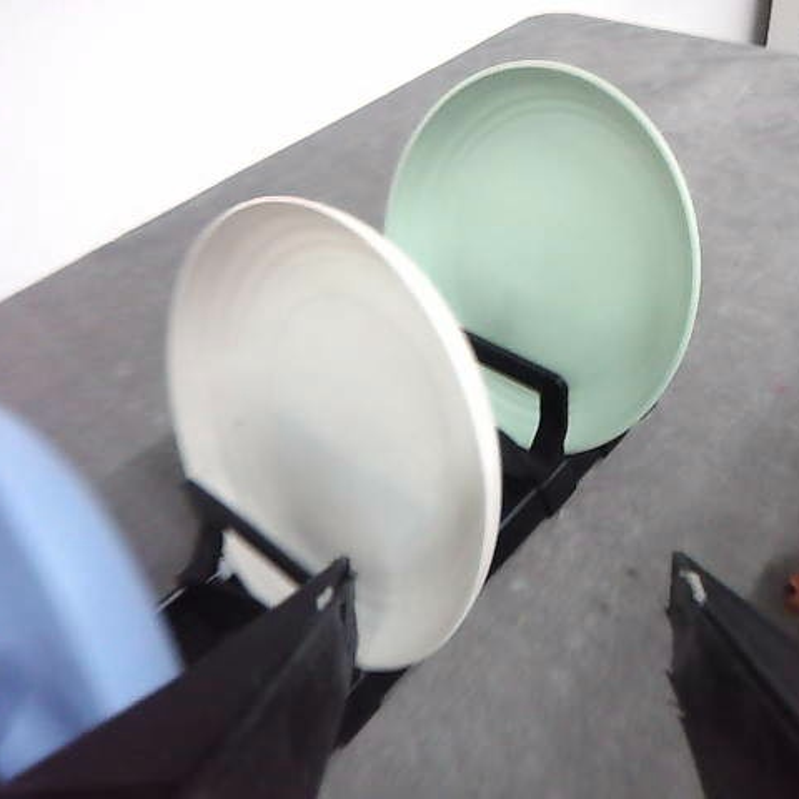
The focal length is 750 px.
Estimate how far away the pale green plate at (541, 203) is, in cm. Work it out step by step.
Physical span ≈ 19.3 cm
Edge pixels: (448, 93), (676, 367)
Span in pixels = √((676 − 448)² + (367 − 93)²) = 356 px
Depth = focal length × physical span / span in pixels = 750 × 19.3 / 356 = 40.7 cm
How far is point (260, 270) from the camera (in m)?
0.354
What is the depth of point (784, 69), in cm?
79.9
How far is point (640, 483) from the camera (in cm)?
42.7
